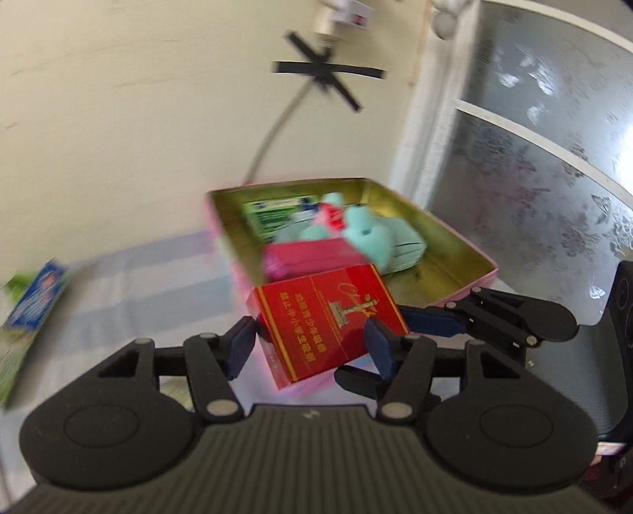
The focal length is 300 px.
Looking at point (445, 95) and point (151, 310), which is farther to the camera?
point (445, 95)

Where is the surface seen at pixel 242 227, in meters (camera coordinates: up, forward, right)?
(0.043, 0.452, -0.103)

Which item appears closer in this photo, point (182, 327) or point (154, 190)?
point (182, 327)

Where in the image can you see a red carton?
(328, 320)

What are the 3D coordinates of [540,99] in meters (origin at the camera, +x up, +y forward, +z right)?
(0.291, 0.366, 0.431)

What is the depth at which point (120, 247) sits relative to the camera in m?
0.382

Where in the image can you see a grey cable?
(273, 131)

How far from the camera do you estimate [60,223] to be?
0.302m

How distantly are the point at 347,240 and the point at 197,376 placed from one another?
27.4 cm

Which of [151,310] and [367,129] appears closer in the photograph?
[151,310]

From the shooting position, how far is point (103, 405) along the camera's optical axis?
4.9 centimetres

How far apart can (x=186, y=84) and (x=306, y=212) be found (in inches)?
10.34

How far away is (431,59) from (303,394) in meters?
0.635

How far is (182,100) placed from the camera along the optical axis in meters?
0.326

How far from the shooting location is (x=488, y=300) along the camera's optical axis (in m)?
0.169

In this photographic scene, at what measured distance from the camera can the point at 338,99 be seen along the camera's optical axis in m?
0.462

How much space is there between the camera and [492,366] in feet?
0.250

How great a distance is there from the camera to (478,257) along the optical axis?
35.2 cm

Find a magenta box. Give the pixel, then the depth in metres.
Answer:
(312, 253), 0.293 metres

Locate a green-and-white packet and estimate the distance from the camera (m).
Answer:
(273, 215), 0.436 m

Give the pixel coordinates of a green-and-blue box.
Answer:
[28, 316]

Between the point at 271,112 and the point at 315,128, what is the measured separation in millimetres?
92

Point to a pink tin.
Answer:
[467, 253]
